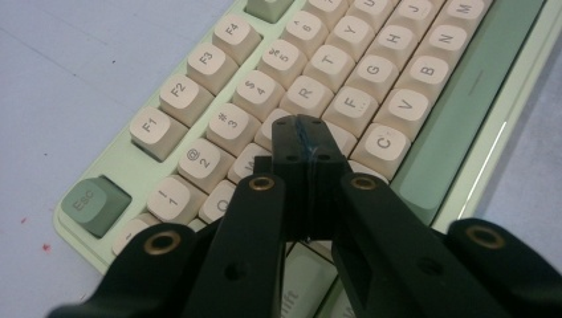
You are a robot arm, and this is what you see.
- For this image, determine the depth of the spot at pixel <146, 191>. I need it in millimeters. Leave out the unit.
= 118
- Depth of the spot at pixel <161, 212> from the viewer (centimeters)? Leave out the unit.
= 10.6
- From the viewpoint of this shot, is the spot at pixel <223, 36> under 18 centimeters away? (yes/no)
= yes
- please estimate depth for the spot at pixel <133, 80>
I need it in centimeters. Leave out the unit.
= 18.2
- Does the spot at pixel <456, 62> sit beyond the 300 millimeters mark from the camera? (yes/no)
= no
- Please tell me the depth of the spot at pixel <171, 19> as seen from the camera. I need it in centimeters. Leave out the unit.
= 19.9
